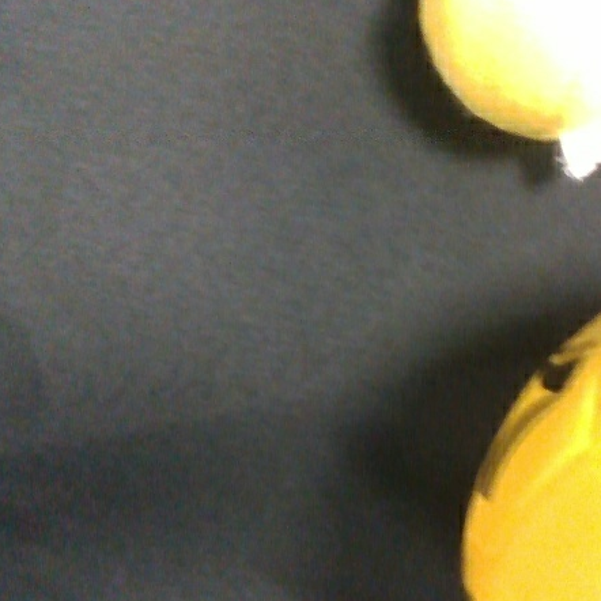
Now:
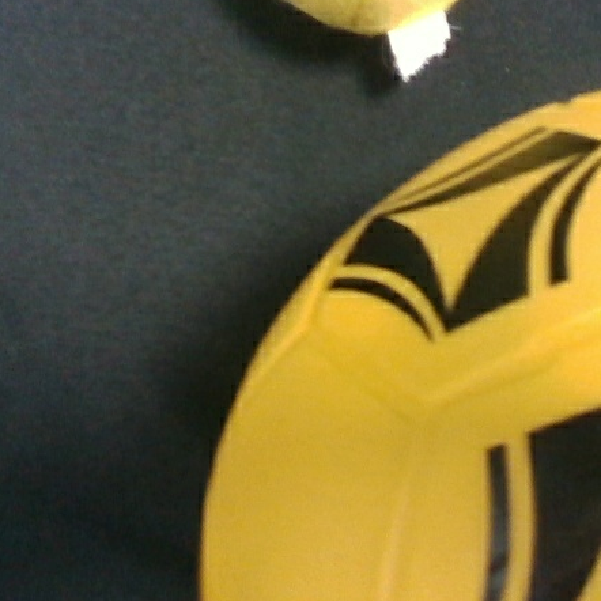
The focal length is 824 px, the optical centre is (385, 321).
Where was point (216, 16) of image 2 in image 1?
[391, 116]
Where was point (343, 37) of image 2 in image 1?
[506, 133]
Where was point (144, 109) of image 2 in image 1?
[326, 200]
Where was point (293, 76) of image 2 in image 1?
[460, 169]
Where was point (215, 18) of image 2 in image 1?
[390, 117]
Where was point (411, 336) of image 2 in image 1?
out of view
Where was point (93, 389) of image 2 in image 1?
[281, 453]
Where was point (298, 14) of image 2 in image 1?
[465, 113]
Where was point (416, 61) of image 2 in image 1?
[587, 168]
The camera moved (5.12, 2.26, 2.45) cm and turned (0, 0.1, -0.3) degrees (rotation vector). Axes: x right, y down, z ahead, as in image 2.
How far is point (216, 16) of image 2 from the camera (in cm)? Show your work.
In image 1: (391, 116)
Lens distortion: small
Corrected for the turn = (391, 116) rotated by (0, -0.1, 0.3) degrees = (391, 116)
Disparity in x = 391 − 216 = 175 px
Pixels from centre = 391 − 385 = 6 px
Depth = (focal length × move right − pixels from centre × move ahead) / disparity = (824 × 5.12 − 6 × 2.45) / 175 = (4218.88 − 14.7) / 175 = 4204.18 / 175 = 24.0 cm
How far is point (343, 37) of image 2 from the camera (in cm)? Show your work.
In image 1: (506, 133)
Lens distortion: small
Corrected for the turn = (506, 133) rotated by (0, -0.1, 0.3) degrees = (506, 134)
Disparity in x = 506 − 343 = 163 px
Pixels from centre = 506 − 385 = 121 px
Depth = (focal length × move right − pixels from centre × move ahead) / disparity = (824 × 5.12 − 121 × 2.45) / 163 = (4218.88 − 296.45) / 163 = 3922.43 / 163 = 24.1 cm
